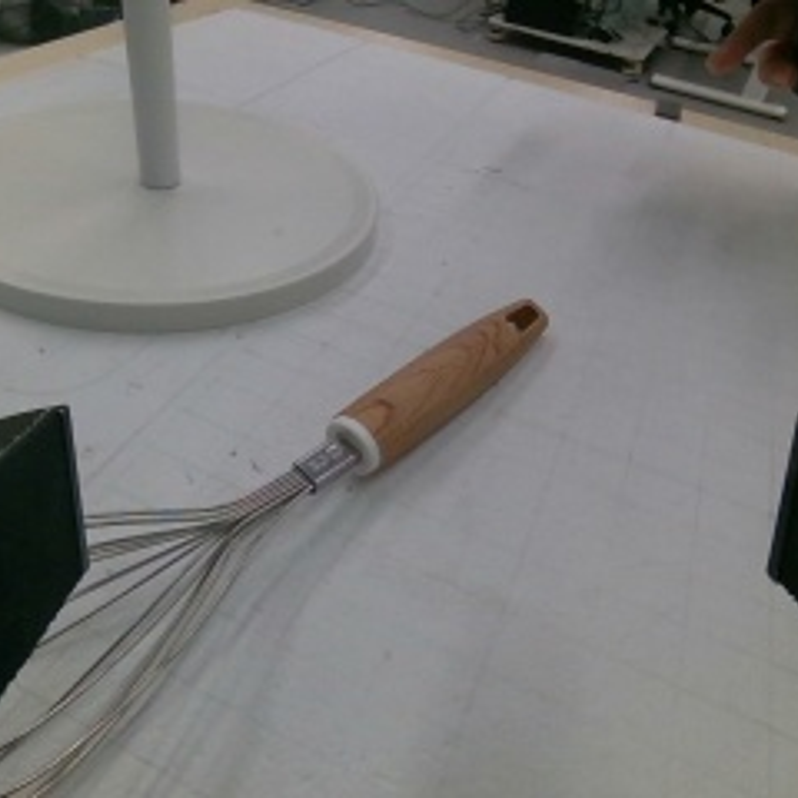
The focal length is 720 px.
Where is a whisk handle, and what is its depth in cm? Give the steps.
Position in the image: (400, 410)
Opposite edges: (424, 354), (463, 408)
Size in the image = √((463 − 424)² + (408 − 354)²) = 67 px
Actual size ≈ 2.3 cm
Distance from the camera = focal length × actual size / size in the image = 720 × 2.3 / 67 = 24.7 cm
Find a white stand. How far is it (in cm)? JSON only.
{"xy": [64, 224], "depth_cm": 30.7}
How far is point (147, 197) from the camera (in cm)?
33.2
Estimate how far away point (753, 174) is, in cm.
48.6
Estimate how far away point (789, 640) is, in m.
0.21
